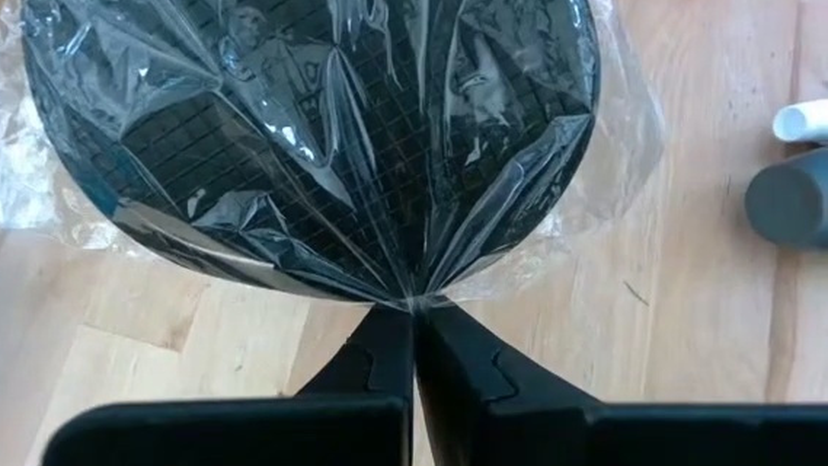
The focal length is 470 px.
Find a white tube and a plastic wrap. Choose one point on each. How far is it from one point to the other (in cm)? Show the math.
White tube: pixel (801, 124), depth ~ 19.1 cm
Plastic wrap: pixel (338, 118), depth ~ 9.5 cm
Offset in the image plane ~ 18.4 cm
Depth offset = 19.1 - 9.5 = 9.6 cm
Distance = sqrt(offset in the image plane**2 + depth offset**2) = sqrt(18.4**2 + 9.6**2) = 20.8 cm
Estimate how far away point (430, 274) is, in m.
0.093
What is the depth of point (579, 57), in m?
0.098
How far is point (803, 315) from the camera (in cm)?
19.4
